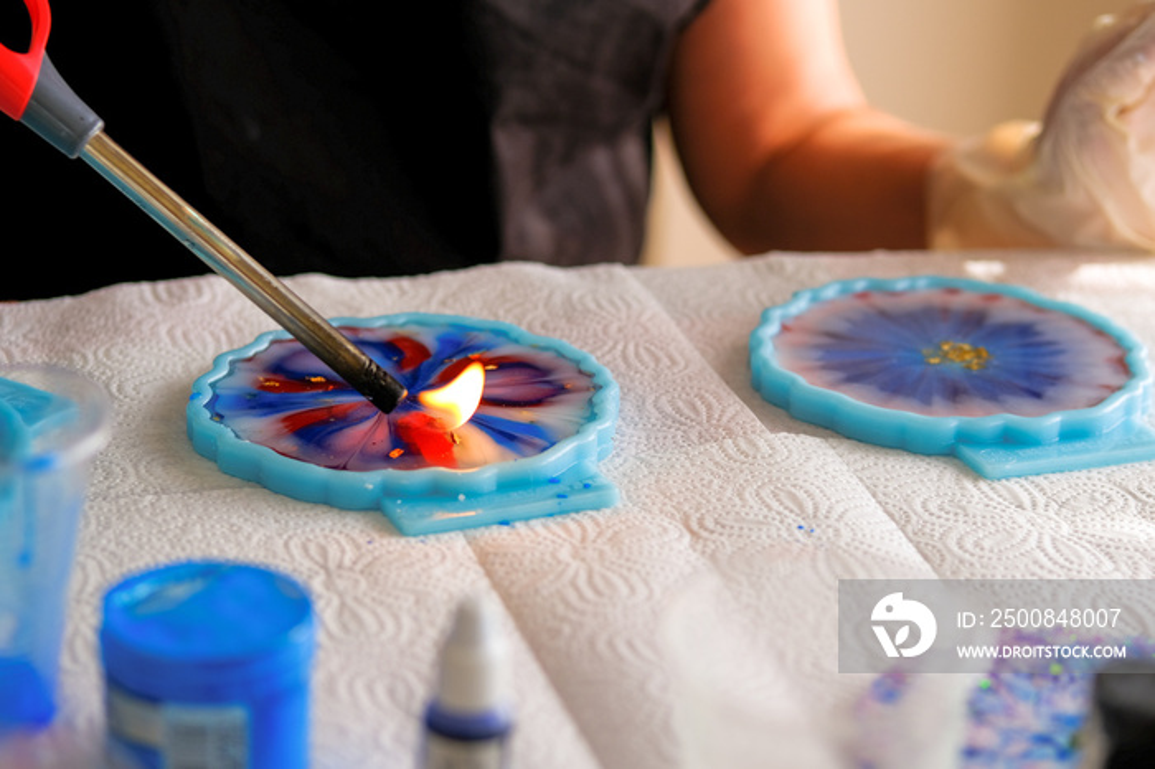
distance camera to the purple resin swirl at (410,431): 45.7 cm
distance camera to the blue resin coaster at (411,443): 45.2 cm
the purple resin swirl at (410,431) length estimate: 9.6 cm
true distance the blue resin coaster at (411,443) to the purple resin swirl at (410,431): 0.6 cm
